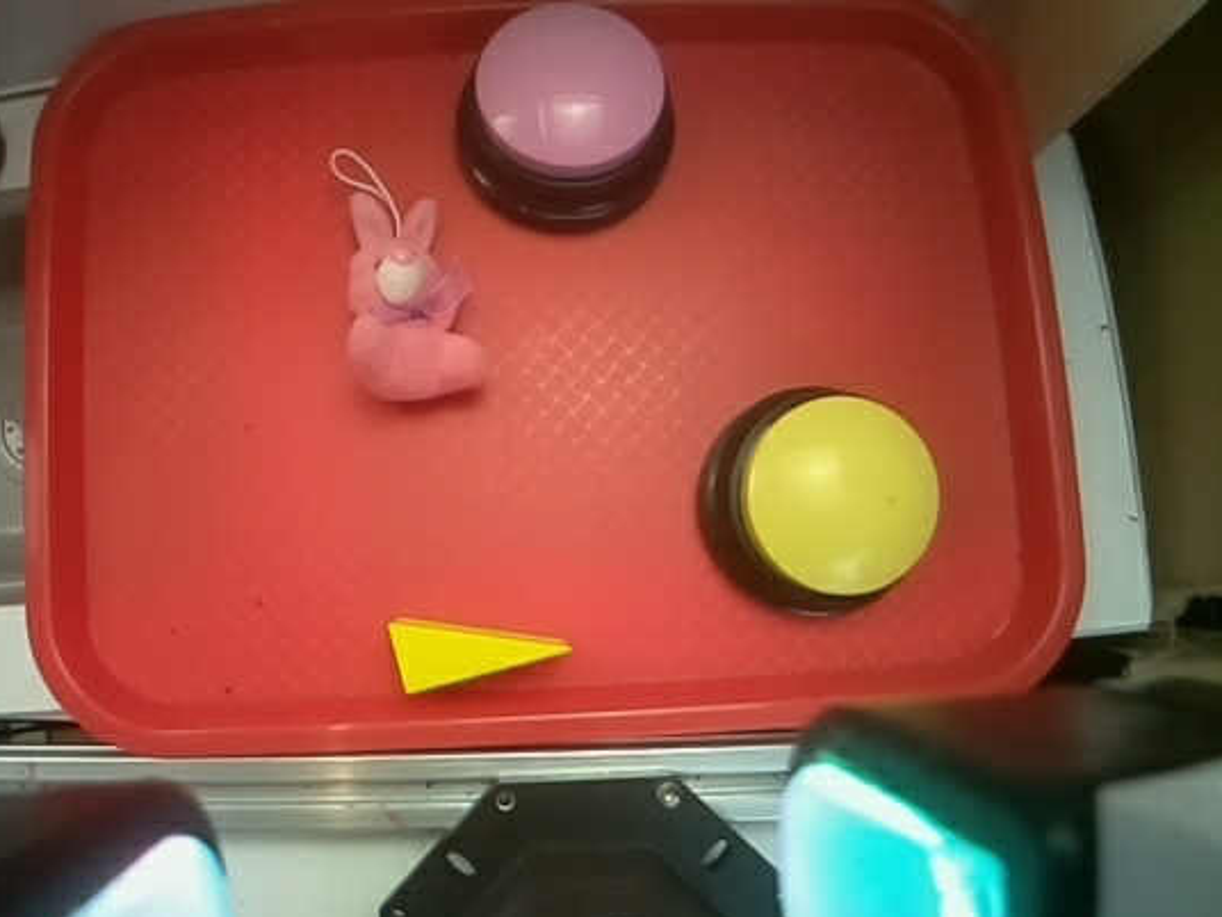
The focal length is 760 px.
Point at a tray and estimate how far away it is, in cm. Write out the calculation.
Location: (147, 573)
Endpoints: (26, 388), (1058, 347)
Span in pixels = √((1058 − 26)² + (388 − 347)²) = 1033 px
Real span ≈ 42.4 cm
Depth = focal length × real span / span in pixels = 760 × 42.4 / 1033 = 31.2 cm
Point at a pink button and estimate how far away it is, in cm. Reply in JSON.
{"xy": [566, 96], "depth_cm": 28.0}
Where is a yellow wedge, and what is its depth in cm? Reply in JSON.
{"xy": [468, 653], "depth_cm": 27.7}
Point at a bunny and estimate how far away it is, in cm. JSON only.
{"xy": [406, 315], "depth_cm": 28.8}
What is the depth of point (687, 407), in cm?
30.7
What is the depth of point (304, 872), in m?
0.298
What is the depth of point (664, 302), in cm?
30.9
